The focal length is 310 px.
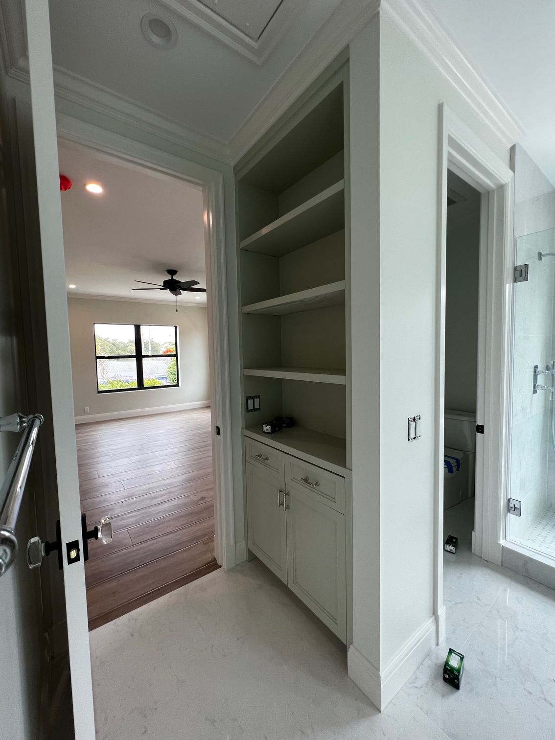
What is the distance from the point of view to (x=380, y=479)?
3.78ft

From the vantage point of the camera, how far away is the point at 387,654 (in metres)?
1.23

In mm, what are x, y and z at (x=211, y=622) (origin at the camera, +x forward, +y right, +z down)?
(1630, -349, 1328)

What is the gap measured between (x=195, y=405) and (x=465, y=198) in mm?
7130

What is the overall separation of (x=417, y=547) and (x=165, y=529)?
202 cm

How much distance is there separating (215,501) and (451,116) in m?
2.46

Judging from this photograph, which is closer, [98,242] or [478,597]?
[478,597]

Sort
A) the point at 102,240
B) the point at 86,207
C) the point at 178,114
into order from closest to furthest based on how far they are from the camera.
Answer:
1. the point at 178,114
2. the point at 86,207
3. the point at 102,240

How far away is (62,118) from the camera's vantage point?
1386mm

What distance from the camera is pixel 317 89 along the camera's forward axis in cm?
134

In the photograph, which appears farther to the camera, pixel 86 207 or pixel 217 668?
pixel 86 207

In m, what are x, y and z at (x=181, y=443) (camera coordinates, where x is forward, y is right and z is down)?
(5.03, -1.56, 1.20)

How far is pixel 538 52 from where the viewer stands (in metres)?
1.29

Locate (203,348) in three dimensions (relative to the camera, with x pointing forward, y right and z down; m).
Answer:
(8.18, -1.96, -0.56)

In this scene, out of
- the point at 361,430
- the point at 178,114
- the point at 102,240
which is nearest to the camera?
the point at 361,430

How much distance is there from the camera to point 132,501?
3.04 m

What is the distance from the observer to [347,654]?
4.57ft

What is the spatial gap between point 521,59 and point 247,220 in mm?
1458

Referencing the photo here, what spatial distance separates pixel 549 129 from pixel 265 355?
6.88 feet

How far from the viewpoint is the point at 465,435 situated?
2787 millimetres

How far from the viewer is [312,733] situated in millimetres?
1133

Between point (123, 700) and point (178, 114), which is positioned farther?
point (178, 114)

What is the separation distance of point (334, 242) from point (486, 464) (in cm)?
170
